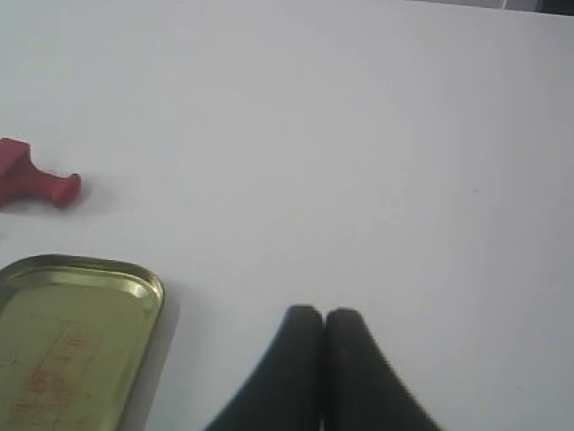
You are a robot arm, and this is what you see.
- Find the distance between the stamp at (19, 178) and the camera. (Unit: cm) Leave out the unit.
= 39.8
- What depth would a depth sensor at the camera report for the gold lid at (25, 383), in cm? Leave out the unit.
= 30.6
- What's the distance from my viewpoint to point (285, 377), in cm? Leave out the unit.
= 8.5
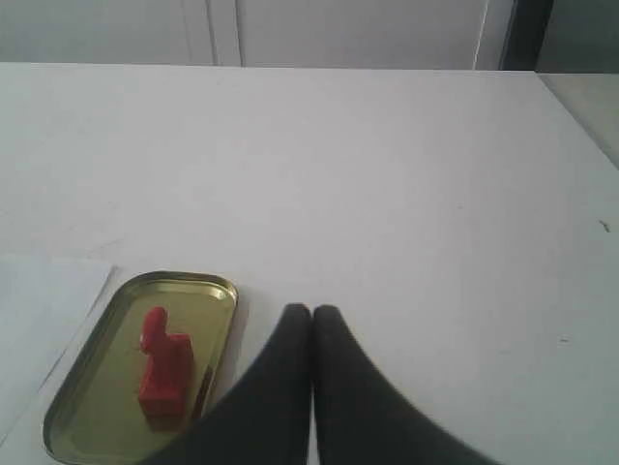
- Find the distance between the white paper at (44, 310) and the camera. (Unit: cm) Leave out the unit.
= 33.7
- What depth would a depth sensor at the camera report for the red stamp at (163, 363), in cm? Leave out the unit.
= 27.8
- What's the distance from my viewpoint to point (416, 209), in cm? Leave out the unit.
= 42.7
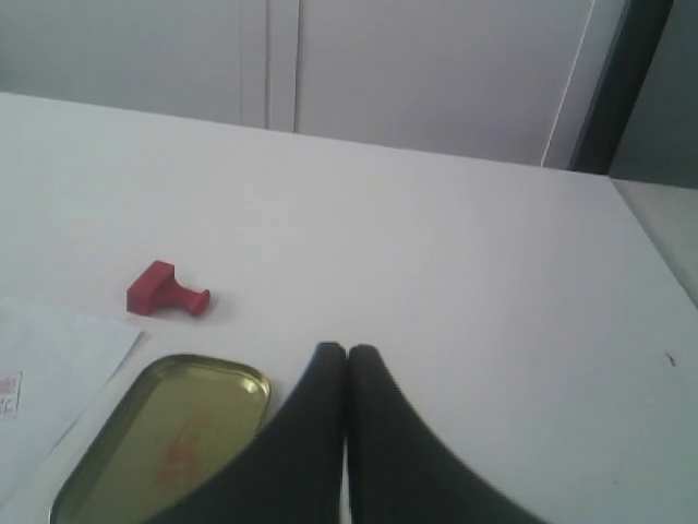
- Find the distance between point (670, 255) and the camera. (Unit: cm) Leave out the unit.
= 54.2
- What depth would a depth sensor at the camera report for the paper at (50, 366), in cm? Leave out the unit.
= 36.7
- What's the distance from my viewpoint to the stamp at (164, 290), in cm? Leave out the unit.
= 42.1
